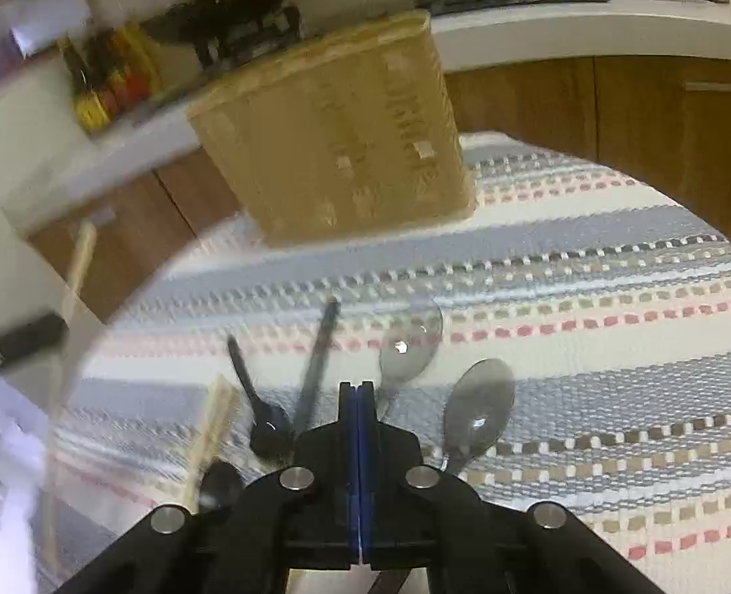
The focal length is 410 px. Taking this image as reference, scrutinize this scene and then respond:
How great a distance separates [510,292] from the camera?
0.780 feet

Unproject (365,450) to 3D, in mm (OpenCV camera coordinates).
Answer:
(0, 35, 90)

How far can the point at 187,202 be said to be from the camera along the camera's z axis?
558 mm

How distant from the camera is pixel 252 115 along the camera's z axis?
0.829 feet

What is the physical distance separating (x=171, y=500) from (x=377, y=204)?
25.2 cm

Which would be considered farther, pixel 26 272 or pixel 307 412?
pixel 26 272

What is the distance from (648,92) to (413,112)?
0.37 meters

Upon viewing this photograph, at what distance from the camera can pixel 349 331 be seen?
262mm

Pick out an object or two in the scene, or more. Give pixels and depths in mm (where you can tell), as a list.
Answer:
- dark knife (317, 359): 255 mm
- smoky clear spoon (477, 412)

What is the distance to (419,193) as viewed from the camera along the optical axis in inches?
11.32

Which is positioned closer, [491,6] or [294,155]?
[294,155]

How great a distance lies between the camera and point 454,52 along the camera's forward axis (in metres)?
0.36

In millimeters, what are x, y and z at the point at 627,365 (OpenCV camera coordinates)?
(137, 35, 179)

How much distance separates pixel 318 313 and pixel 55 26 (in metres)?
1.28

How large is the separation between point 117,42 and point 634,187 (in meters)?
1.11

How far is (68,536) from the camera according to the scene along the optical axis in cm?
21.0

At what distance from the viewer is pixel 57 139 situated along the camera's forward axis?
0.69 m

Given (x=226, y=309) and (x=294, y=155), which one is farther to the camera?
(x=226, y=309)
